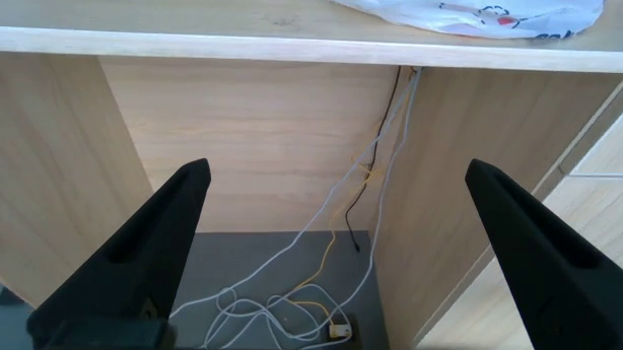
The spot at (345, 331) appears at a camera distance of 39 inches.
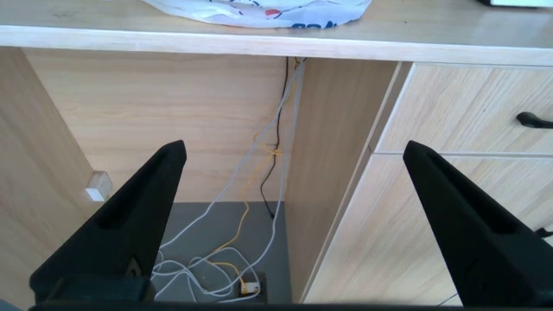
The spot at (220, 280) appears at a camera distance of 40 inches.
